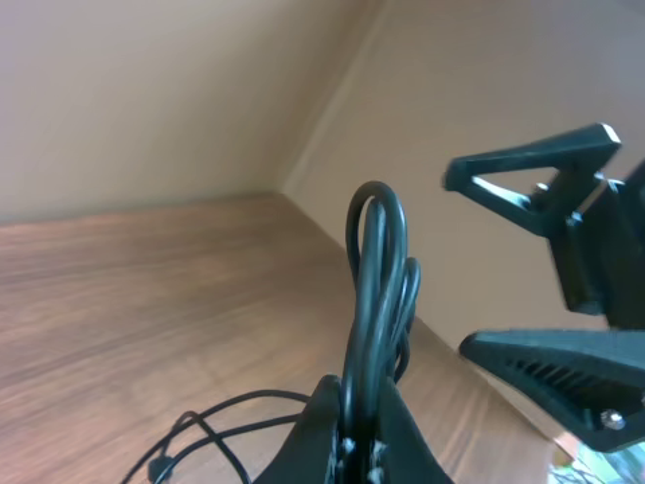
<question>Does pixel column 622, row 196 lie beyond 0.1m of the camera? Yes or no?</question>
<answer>Yes.</answer>
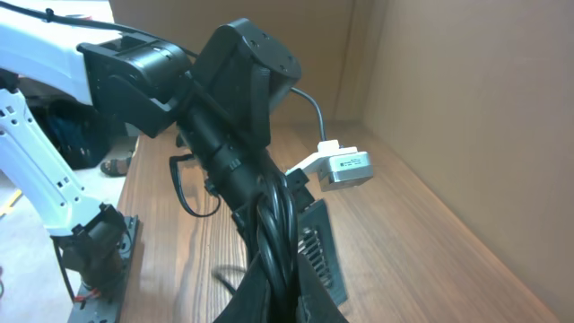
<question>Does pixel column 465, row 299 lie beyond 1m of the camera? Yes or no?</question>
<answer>No.</answer>
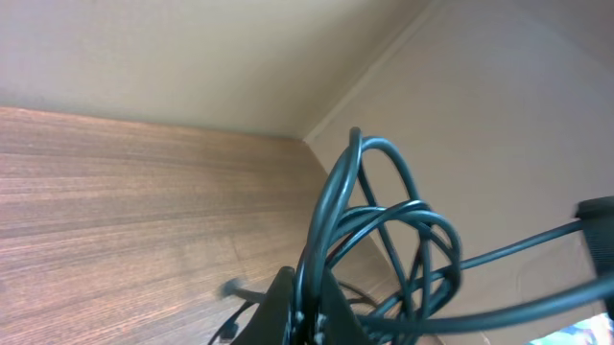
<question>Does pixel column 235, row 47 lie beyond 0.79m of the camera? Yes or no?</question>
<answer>No.</answer>
